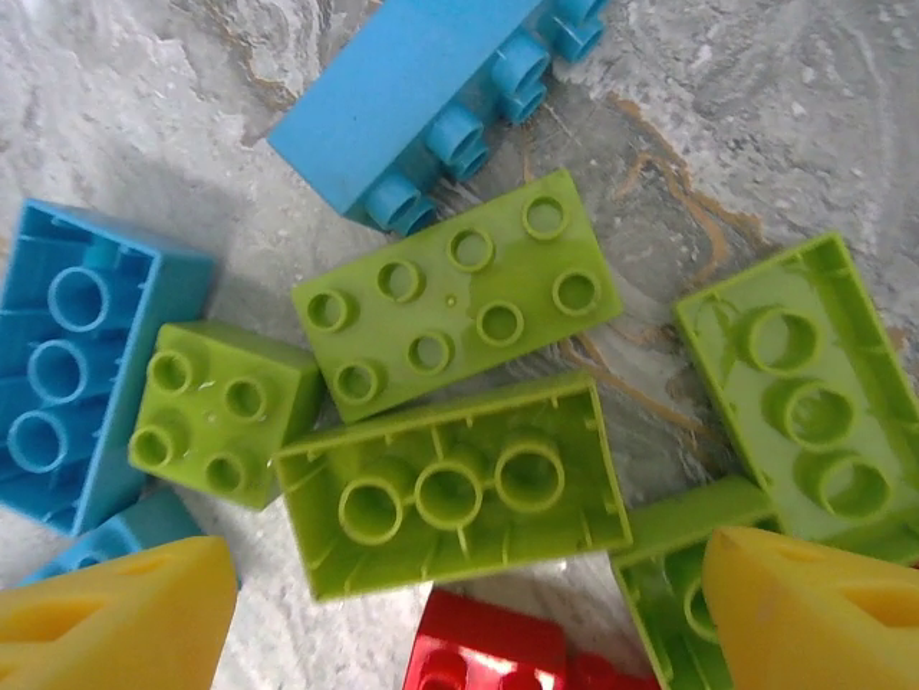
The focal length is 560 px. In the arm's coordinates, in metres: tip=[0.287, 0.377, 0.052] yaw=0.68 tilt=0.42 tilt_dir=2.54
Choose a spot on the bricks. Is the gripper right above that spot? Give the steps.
Bricks: at (457, 296)
Spot straight below the gripper: (478, 522)
Error right in the image ≈ -0.004 m
Error up in the image ≈ 0.044 m
Image right, in the arm's axes = (cos(yaw), sin(yaw)) = (cos(0.68), sin(0.68)) = (0.778, 0.629)
Image up, in the arm's axes = (-sin(yaw), cos(yaw)) = (-0.629, 0.778)
Move = error right × image right + error up × image up = -0.004 × (0.778, 0.629) + 0.044 × (-0.629, 0.778) = (-0.031, 0.032) m
Goal = tip + move = (0.287, 0.377) + (-0.031, 0.032) = (0.256, 0.409) m
Distance to move = √((-0.031)² + 0.032²) = 0.045 m
Lined up (within 0.02 m)? 0.045 ≥ 0.02, so no
